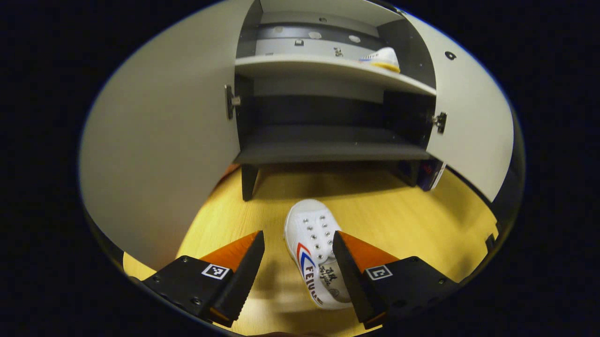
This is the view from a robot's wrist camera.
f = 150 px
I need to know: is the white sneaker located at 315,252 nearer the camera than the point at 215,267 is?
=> no
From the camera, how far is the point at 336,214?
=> approx. 27.8 cm
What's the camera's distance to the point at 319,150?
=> approx. 25.9 cm
